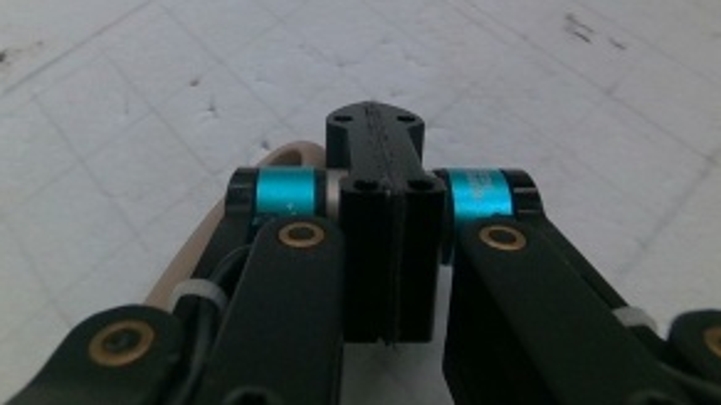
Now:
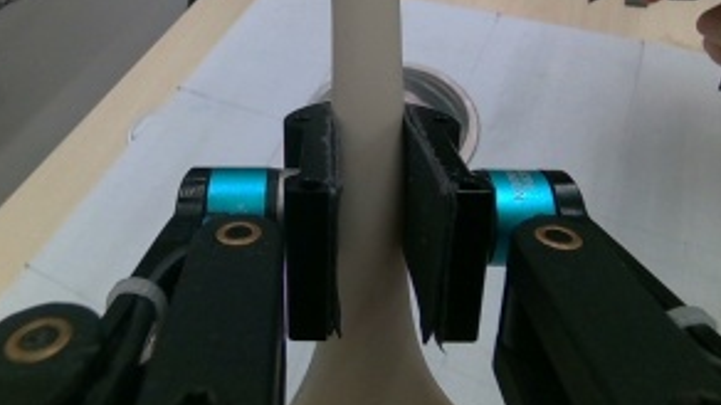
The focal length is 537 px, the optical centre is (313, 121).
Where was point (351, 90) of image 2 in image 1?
moved
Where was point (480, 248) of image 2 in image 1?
on the gripper
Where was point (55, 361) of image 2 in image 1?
on the gripper
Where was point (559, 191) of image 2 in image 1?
on the gripper
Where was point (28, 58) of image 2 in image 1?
out of view
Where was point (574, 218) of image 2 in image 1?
on the gripper
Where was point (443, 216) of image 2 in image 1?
on the gripper
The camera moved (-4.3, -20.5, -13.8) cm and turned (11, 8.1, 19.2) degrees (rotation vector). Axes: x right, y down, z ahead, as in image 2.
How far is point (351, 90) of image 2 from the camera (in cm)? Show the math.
Same point in image 1: it moved, so can't triangulate
Depth by eye ~ 9.6 cm
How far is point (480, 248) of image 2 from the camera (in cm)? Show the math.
Same point in image 1: it moves with the camera, so can't triangulate
Depth by eye ~ 7.5 cm
